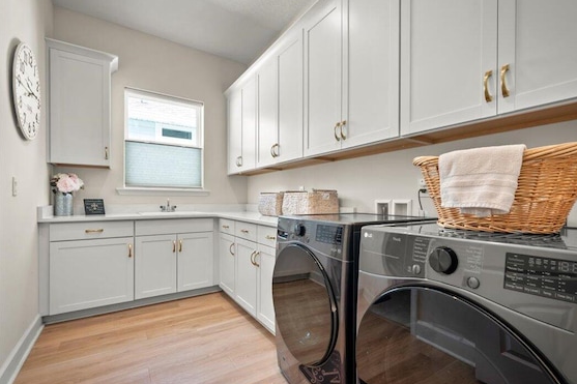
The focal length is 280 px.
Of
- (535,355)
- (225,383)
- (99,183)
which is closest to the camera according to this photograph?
(535,355)

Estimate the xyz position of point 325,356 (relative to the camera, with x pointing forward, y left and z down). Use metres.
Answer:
(1.18, -0.16, 0.70)

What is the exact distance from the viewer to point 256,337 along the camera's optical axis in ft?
6.82

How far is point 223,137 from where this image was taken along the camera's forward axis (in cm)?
382

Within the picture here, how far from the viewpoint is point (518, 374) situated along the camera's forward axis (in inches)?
21.7

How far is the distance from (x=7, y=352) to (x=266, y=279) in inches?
57.9

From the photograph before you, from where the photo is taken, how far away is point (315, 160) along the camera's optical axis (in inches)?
95.4

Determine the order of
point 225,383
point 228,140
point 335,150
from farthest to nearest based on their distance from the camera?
point 228,140, point 335,150, point 225,383

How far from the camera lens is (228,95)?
12.1ft

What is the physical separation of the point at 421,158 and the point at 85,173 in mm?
3229

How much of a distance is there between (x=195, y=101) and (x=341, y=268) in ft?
10.5

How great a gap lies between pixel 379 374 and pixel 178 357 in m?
1.47

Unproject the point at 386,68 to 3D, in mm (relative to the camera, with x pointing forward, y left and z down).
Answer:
(1534, -538, -668)

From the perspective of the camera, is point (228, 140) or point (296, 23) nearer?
point (296, 23)

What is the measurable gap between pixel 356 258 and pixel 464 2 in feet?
3.83

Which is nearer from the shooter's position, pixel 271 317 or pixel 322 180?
pixel 271 317

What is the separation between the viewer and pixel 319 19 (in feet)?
6.67

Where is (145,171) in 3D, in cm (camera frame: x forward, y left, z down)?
(337, 163, -23)

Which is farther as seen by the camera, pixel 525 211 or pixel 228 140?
pixel 228 140

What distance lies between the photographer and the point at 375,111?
1.61 m

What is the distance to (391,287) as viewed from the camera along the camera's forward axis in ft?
2.74

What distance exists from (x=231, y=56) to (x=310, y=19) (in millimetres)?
1911

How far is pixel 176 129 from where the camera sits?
358 centimetres
